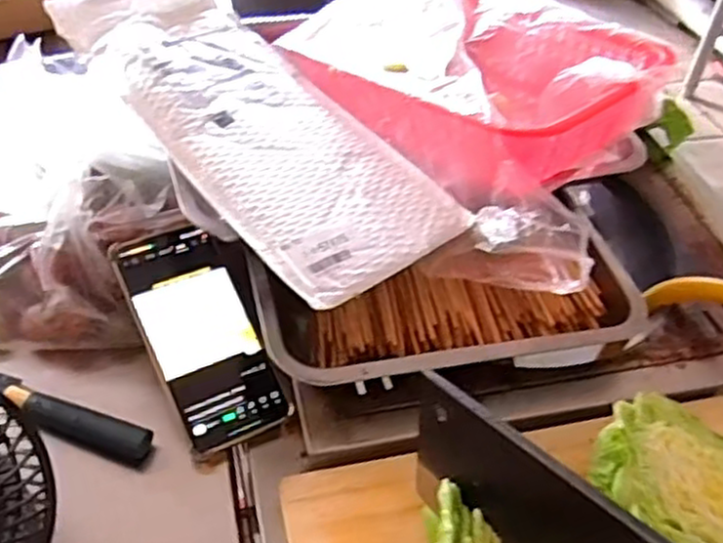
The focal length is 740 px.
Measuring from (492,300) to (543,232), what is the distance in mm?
111

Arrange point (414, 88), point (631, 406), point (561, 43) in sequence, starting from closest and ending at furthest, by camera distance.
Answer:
1. point (631, 406)
2. point (414, 88)
3. point (561, 43)

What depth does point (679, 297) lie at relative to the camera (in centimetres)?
60.6

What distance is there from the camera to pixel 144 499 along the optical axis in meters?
0.494

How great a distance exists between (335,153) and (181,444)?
23.9 cm

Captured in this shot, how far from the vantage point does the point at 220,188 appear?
1.705 feet

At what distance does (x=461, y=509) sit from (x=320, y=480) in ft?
0.400

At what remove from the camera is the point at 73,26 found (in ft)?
2.012

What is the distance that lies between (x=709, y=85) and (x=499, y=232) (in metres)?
2.390

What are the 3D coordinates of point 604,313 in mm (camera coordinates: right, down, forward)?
(185, 32, 573)

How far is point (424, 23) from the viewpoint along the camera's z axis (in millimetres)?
634

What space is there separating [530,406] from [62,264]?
1.162ft

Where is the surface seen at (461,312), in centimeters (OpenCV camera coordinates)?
(7.6, 3.1, 56.7)

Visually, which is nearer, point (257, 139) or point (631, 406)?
point (631, 406)

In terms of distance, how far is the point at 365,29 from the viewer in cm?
64.5

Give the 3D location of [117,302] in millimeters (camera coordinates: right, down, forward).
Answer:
(-180, 23, 545)

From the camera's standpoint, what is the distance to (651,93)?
580 millimetres

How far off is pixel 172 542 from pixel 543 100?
1.438 ft

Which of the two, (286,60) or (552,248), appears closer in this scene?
(552,248)

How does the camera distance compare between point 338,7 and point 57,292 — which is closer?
point 57,292

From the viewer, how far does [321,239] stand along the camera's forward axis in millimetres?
496

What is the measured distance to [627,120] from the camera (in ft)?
2.006

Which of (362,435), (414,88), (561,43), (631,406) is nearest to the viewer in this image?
(631,406)
